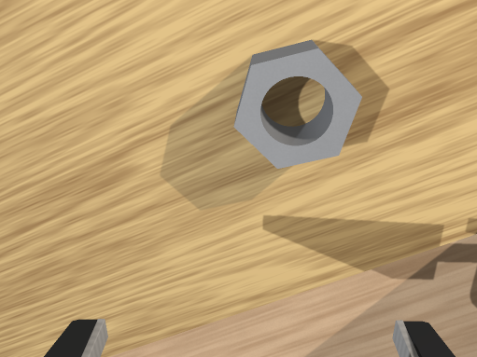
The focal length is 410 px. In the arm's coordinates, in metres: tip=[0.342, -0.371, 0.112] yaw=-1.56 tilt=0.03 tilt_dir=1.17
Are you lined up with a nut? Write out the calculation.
Nut: at (307, 135)
Where the gripper would land: (254, 201)
Error right in the picture ≈ 0.019 m
Error up in the picture ≈ 0.035 m
Picture right, in the arm's axes = (cos(yaw), sin(yaw)) = (cos(-1.56), sin(-1.56)) = (0.011, -1.000)
Picture up, in the arm's axes = (-sin(yaw), cos(yaw)) = (1.000, 0.011)
Move = error right × picture right + error up × picture up = 0.019 × (0.011, -1.000) + 0.035 × (1.000, 0.011) = (0.035, -0.019) m
Goal = tip + move = (0.342, -0.371) + (0.035, -0.019) = (0.377, -0.390) m
Length of the move = √(0.035² + (-0.019)²) = 0.040 m
Lined up (within 0.02 m)? 0.040 ≥ 0.02, so no
